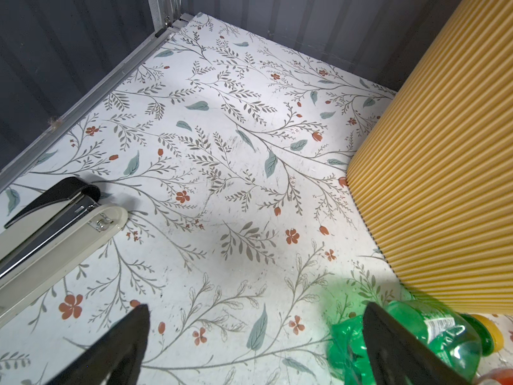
L/R offset to the all-green bottle near [430, 330] from the tips?
a) 141 millimeters to the left
b) 141 millimeters to the right
b)
L/R offset to the stapler near [30, 233] from the tips?
a) 183 millimeters to the left
b) 183 millimeters to the right
a)
Along the gripper's forward direction, how far do the fingertips have left to the all-green bottle near [430, 330]?
a) 45 millimeters
b) 84 millimeters
a)
